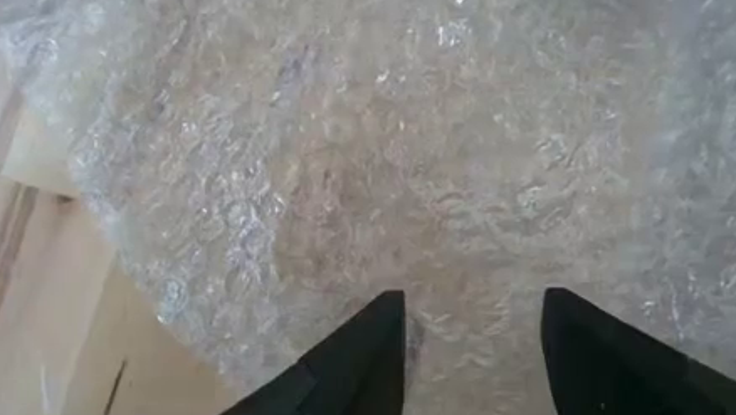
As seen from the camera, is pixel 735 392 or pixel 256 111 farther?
pixel 256 111

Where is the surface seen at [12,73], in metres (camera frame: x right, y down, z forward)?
(-0.104, -0.039, 0.173)

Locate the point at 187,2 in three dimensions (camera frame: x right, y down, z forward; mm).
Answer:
(-51, -58, 163)

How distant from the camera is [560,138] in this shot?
0.13 m

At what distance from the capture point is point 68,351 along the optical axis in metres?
0.15

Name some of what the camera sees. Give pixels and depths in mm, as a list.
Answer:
- wrap (447, 138): 135 mm

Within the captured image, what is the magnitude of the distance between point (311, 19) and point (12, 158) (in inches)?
3.73

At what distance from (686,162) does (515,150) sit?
4.0 cm

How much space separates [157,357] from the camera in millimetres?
143

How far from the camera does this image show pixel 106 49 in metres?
0.17

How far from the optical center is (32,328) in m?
0.15

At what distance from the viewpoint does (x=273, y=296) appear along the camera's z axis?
0.455ft

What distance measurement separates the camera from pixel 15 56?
0.572 feet

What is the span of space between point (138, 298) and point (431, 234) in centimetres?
7.8

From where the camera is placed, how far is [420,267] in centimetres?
13.1
